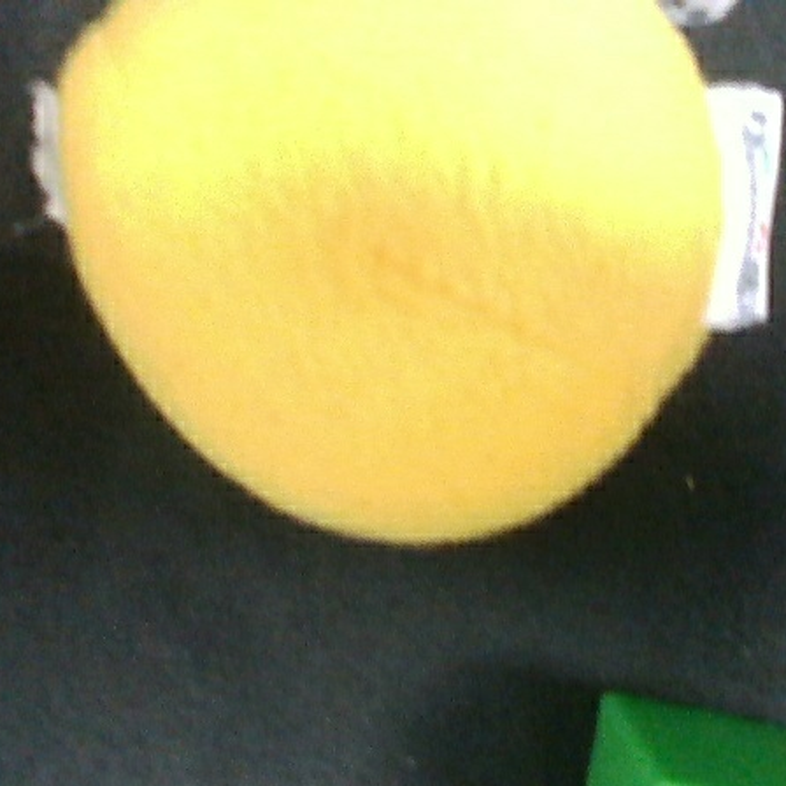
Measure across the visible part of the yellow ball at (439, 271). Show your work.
True size ≈ 6.1 cm
Opposite edges: (79, 271), (711, 271)
Apparent size = 711 - 79 = 632 px
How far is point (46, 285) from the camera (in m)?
0.148
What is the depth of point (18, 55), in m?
0.148
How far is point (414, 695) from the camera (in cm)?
14.6
